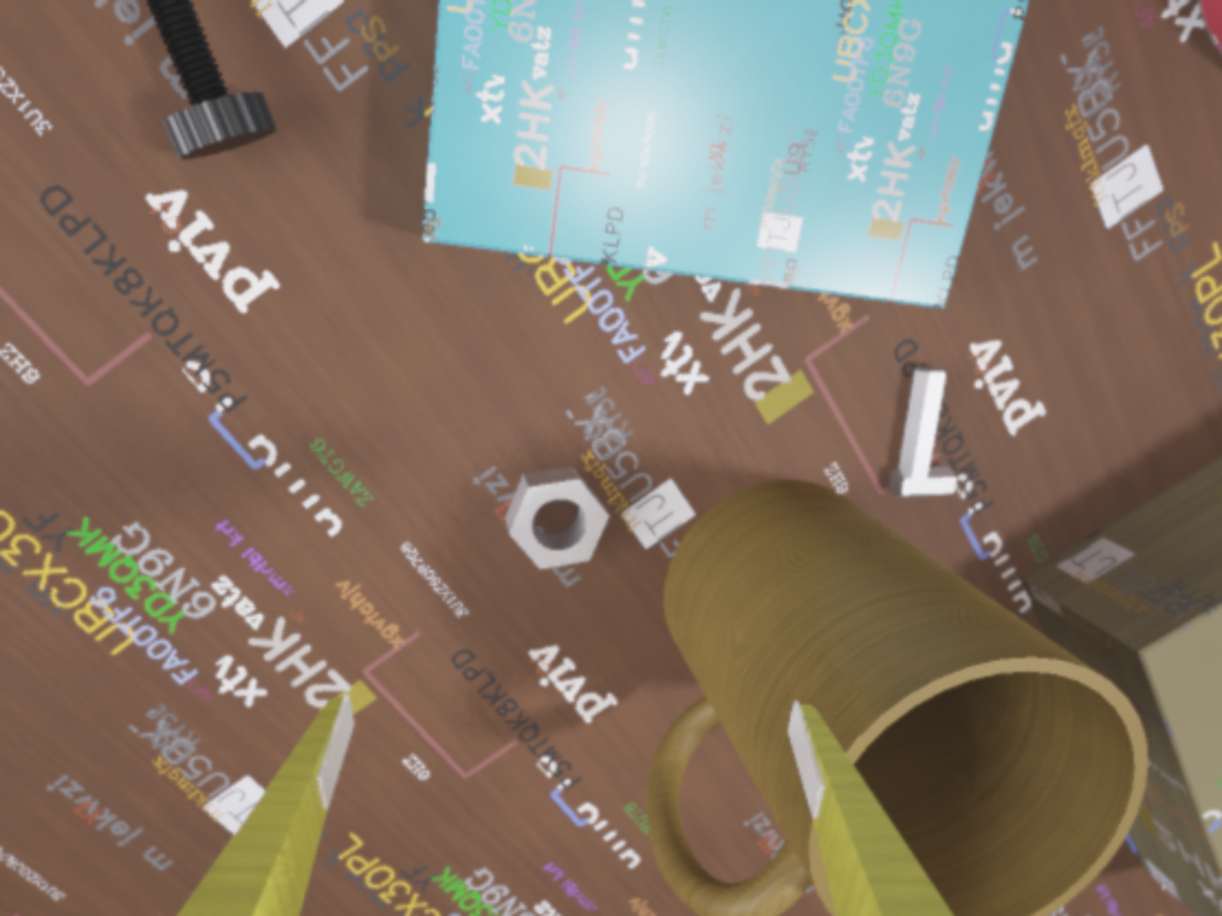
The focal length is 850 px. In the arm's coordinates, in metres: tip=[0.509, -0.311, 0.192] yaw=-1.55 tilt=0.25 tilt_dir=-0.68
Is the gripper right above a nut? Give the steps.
Nut: pixel (558, 542)
Going straight down, the gripper lands at: (509, 498)
Offset right in the image ≈ 0.014 m
Offset up in the image ≈ -0.012 m
Image right, in the arm's axes = (cos(yaw), sin(yaw)) = (cos(-1.55), sin(-1.55)) = (0.021, -1.000)
Image up, in the arm's axes = (-sin(yaw), cos(yaw)) = (1.000, 0.021)
Move = offset right · image right + offset up · image up = 0.014 · (0.021, -1.000) + (-0.012) · (1.000, 0.021) = (-0.012, -0.014) m
New position = tip + move = (0.509, -0.311) + (-0.012, -0.014) = (0.497, -0.325) m
Length of the move = √((-0.012)² + (-0.014)²) = 0.018 m
Lined up (within 0.02 m)? 0.018 < 0.02, so yes
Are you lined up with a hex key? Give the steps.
Hex key: pixel (921, 441)
Going straight down, the gripper lands at: (509, 498)
Offset right in the image ≈ 0.126 m
Offset up in the image ≈ 0.015 m
Image right, in the arm's axes = (cos(yaw), sin(yaw)) = (cos(-1.55), sin(-1.55)) = (0.021, -1.000)
Image up, in the arm's axes = (-sin(yaw), cos(yaw)) = (1.000, 0.021)
Move = offset right · image right + offset up · image up = 0.126 · (0.021, -1.000) + 0.015 · (1.000, 0.021) = (0.018, -0.126) m
New position = tip + move = (0.509, -0.311) + (0.018, -0.126) = (0.527, -0.437) m
Length of the move = √(0.018² + (-0.126)²) = 0.127 m
Lined up (within 0.02 m)? 0.127 ≥ 0.02, so no
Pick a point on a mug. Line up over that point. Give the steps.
Mug: pixel (866, 652)
Going straight down, the gripper lands at: (509, 498)
Offset right in the image ≈ 0.066 m
Offset up in the image ≈ -0.004 m
Image right, in the arm's axes = (cos(yaw), sin(yaw)) = (cos(-1.55), sin(-1.55)) = (0.021, -1.000)
Image up, in the arm's axes = (-sin(yaw), cos(yaw)) = (1.000, 0.021)
Move = offset right · image right + offset up · image up = 0.066 · (0.021, -1.000) + (-0.004) · (1.000, 0.021) = (-0.003, -0.066) m
New position = tip + move = (0.509, -0.311) + (-0.003, -0.066) = (0.506, -0.377) m
Length of the move = √((-0.003)² + (-0.066)²) = 0.066 m
Already lined up (within 0.02 m)? 0.066 ≥ 0.02, so no
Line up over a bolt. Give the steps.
Bolt: pixel (212, 108)
Going straight down, the gripper lands at: (509, 498)
Offset right in the image ≈ -0.068 m
Offset up in the image ≈ 0.102 m
Image right, in the arm's axes = (cos(yaw), sin(yaw)) = (cos(-1.55), sin(-1.55)) = (0.021, -1.000)
Image up, in the arm's axes = (-sin(yaw), cos(yaw)) = (1.000, 0.021)
Move = offset right · image right + offset up · image up = -0.068 · (0.021, -1.000) + 0.102 · (1.000, 0.021) = (0.101, 0.070) m
New position = tip + move = (0.509, -0.311) + (0.101, 0.070) = (0.610, -0.241) m
Length of the move = √(0.101² + 0.070²) = 0.123 m
Already lined up (within 0.02 m)? 0.123 ≥ 0.02, so no
